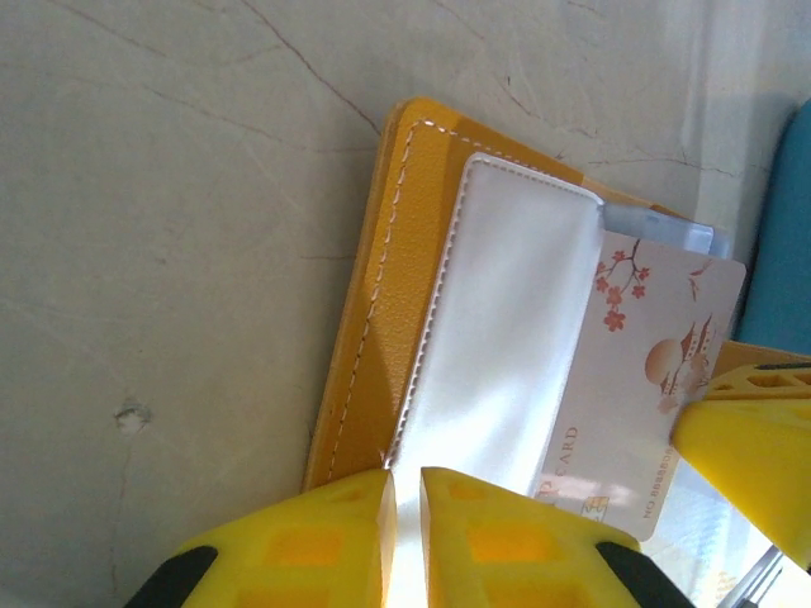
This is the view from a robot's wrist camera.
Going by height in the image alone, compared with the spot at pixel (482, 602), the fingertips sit higher.
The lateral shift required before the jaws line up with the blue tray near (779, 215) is 17.6 centimetres right.
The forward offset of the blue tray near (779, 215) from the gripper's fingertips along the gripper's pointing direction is 15.4 centimetres.
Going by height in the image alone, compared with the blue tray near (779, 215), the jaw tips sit lower.
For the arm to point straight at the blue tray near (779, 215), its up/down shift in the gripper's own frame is 1.0 centimetres up.
